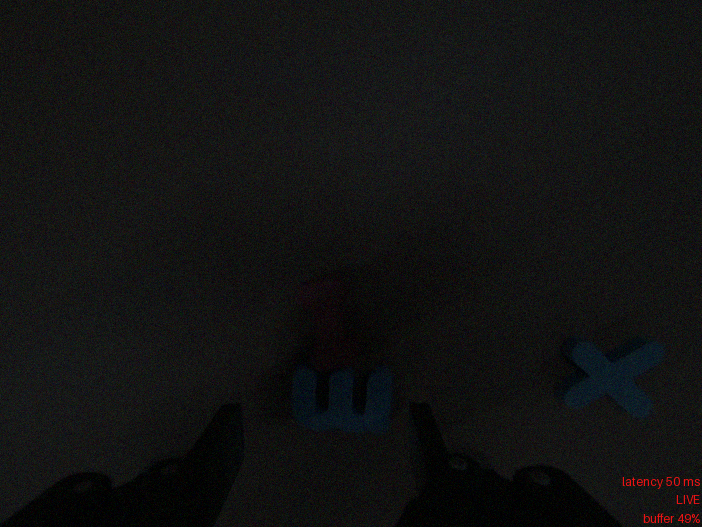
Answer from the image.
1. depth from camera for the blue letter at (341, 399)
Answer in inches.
6.1 inches
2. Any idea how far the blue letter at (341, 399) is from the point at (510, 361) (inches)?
2.5 inches
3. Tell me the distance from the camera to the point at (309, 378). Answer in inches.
6.1 inches
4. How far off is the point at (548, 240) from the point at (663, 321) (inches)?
2.1 inches
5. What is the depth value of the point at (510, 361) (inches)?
6.2 inches
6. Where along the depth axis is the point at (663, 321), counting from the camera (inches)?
6.0 inches
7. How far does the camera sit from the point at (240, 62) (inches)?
5.6 inches
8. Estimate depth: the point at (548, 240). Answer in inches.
5.9 inches
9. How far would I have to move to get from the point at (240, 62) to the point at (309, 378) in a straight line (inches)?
4.4 inches
